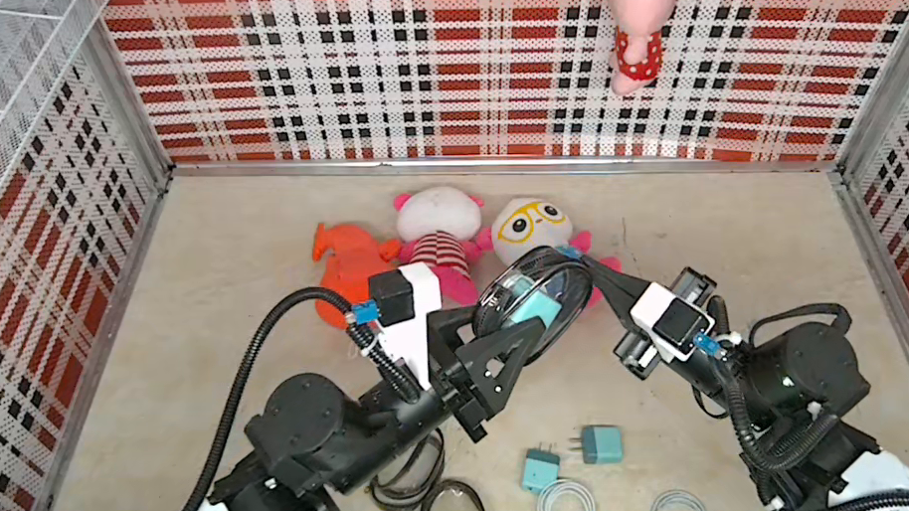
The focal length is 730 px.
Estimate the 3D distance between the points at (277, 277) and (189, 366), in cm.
18.0
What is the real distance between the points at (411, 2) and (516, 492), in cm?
68.4
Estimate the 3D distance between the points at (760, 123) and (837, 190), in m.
0.17
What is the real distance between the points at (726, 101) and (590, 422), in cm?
59.4
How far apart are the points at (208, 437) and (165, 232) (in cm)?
69.7
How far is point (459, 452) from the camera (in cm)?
91.8
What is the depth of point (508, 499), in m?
0.88
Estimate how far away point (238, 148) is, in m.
1.26
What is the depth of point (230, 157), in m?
1.28
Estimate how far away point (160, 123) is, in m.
1.21
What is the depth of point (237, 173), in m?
1.28
